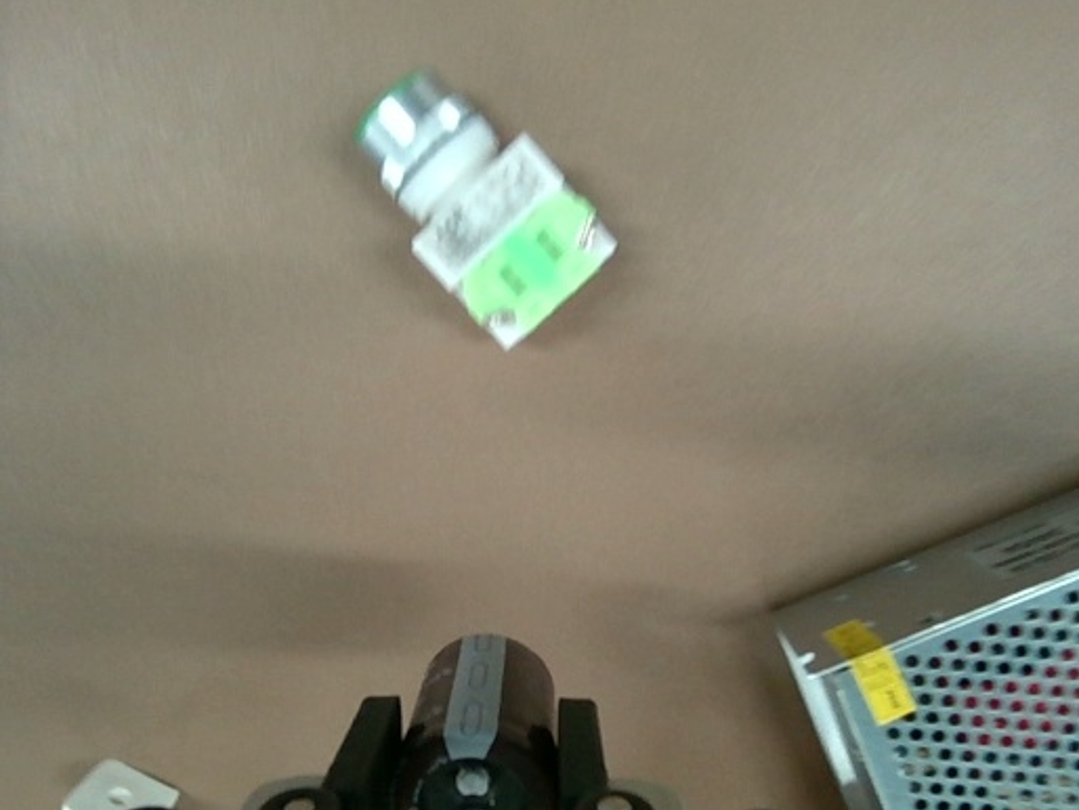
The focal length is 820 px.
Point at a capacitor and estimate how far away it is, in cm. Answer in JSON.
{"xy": [475, 790], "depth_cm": 13.3}
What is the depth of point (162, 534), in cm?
23.9
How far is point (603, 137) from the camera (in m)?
0.21
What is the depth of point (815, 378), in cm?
22.7
